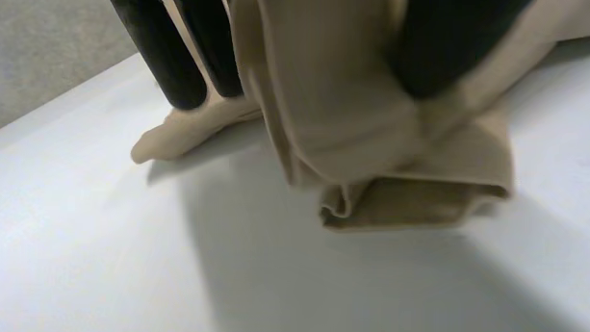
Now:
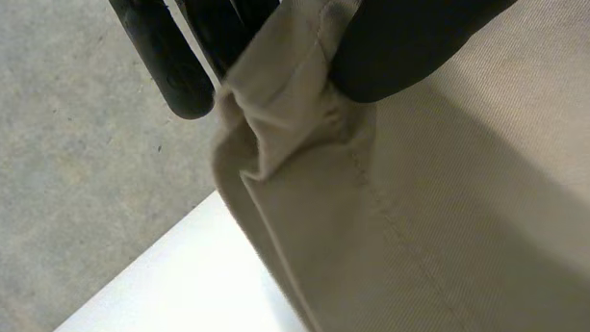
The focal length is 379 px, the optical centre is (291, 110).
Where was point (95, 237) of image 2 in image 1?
[49, 52]
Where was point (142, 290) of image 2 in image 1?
[86, 101]
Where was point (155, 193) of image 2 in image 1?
[110, 25]
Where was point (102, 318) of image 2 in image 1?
[48, 119]
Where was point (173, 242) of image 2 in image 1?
[121, 70]
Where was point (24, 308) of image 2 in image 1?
out of view
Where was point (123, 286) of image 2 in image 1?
[70, 99]
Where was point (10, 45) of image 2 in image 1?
out of view
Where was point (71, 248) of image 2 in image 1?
[25, 57]
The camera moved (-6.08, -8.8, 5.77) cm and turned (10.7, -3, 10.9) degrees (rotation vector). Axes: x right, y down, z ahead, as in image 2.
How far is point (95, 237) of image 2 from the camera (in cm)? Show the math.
Same point in image 1: (49, 52)
Lens distortion: small
Without the rotation = (49, 52) rotated by (-10.7, 3, -10.9) degrees = (76, 167)
Disparity in y = 167 - 237 = -70 px
Pixels from centre = 167 - 110 = 57 px
Depth = (focal length * move down - pixels from centre * move ahead) / disparity = (379 * (-8.8) - 57 * 5.77) / (-70) = (-3335.2 - 328.89) / (-70) = -3664.09 / (-70) = 52.3 cm
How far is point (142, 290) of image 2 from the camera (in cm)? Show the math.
Same point in image 1: (86, 101)
Lens distortion: small
Without the rotation = (86, 101) rotated by (-10.7, 3, -10.9) degrees = (115, 208)
Disparity in y = 208 - 290 = -82 px
Pixels from centre = 208 - 110 = 98 px
Depth = (focal length * move down - pixels from centre * move ahead) / disparity = (379 * (-8.8) - 98 * 5.77) / (-82) = (-3335.2 - 565.46) / (-82) = -3900.66 / (-82) = 47.6 cm
